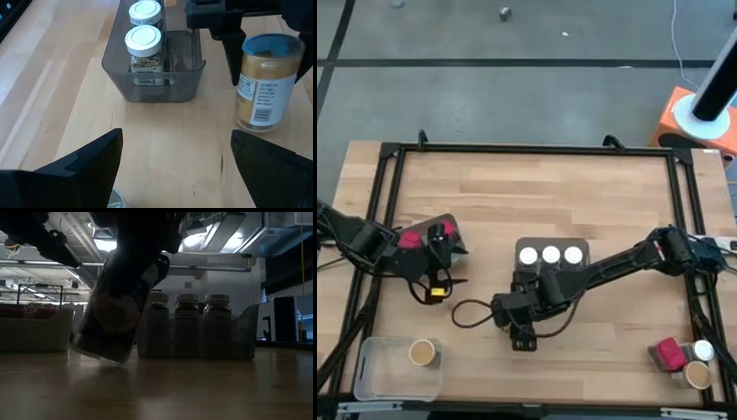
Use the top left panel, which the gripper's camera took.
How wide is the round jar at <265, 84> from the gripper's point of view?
55 millimetres
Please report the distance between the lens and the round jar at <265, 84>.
193 millimetres
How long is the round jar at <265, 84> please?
119 millimetres
